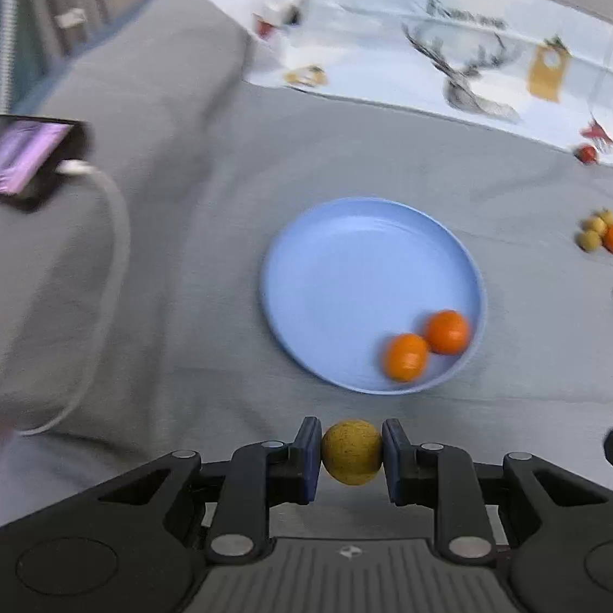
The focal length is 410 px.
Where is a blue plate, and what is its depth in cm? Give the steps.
Location: (311, 271)
Edge pixels: (259, 288), (485, 304)
Span in pixels = sqrt((485 - 259)**2 + (304 - 288)**2) = 227 px
Actual span ~ 19.9 cm
Distance = focal length * actual span / span in pixels = 410 * 19.9 / 227 = 35.9 cm
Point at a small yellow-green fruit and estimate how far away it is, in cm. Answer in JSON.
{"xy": [352, 452], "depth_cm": 13.4}
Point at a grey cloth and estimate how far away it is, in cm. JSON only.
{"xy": [529, 271], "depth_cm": 40.5}
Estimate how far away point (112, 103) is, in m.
0.25
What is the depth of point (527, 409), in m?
0.34
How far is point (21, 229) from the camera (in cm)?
18.8
